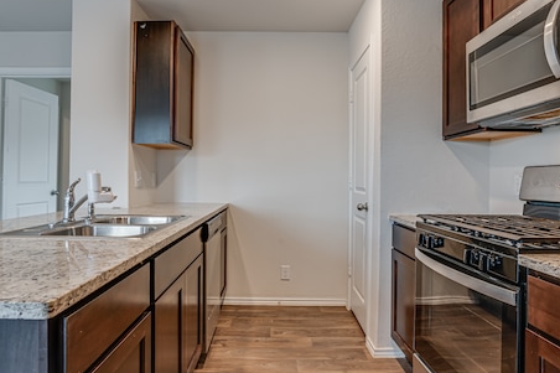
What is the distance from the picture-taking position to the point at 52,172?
382 centimetres

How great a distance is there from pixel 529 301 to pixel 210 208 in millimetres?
1988

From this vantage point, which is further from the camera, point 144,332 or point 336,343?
point 336,343

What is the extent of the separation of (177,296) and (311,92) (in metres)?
2.23

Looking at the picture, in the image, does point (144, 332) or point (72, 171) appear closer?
point (144, 332)

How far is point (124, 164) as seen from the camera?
2.69 meters

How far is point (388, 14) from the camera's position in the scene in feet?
7.77

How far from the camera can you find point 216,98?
131 inches

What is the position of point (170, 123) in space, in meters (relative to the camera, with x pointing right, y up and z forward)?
(-0.75, 0.43, 2.69)

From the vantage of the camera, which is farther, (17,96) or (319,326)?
(17,96)

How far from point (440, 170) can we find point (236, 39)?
201cm

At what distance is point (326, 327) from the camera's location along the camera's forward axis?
2.87m

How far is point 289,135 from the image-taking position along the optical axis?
3344mm

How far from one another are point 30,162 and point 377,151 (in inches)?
122

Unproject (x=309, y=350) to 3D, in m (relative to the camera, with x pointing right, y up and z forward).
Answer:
(0.18, -1.03, 2.48)

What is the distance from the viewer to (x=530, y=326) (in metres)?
1.09

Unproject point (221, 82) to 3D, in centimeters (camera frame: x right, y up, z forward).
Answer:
(-50, 88, 334)

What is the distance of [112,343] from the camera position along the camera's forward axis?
3.13ft

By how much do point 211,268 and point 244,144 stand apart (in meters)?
1.26

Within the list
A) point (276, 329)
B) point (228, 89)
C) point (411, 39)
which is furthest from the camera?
point (228, 89)

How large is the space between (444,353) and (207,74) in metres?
2.71

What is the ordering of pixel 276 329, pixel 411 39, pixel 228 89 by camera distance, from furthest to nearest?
1. pixel 228 89
2. pixel 276 329
3. pixel 411 39

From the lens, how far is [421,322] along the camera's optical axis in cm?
179
